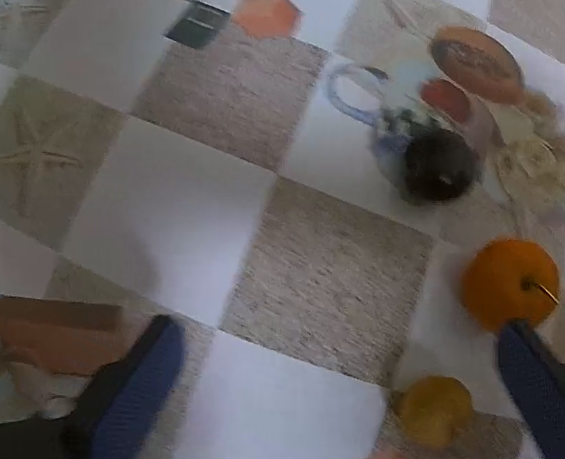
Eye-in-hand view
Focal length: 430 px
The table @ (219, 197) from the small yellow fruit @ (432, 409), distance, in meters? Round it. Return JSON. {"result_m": 0.11}
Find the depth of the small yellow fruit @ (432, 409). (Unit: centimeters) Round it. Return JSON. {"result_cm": 13}
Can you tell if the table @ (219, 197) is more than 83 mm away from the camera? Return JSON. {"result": true}
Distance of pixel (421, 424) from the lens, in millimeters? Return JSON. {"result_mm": 128}
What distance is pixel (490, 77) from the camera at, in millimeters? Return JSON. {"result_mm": 179}
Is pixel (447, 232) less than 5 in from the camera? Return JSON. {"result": false}
